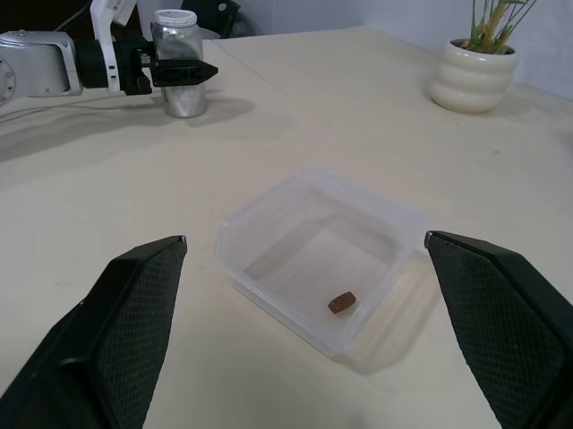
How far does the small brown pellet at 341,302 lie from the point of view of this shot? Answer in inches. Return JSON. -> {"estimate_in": 9.3}
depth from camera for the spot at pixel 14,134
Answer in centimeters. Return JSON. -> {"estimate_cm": 39.9}
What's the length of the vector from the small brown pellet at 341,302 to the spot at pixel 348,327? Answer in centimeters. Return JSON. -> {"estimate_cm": 1.7}
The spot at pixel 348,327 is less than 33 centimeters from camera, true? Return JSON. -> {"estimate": true}
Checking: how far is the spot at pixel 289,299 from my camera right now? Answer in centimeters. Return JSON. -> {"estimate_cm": 24.4}
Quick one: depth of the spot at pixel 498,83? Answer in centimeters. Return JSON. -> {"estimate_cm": 48.3}
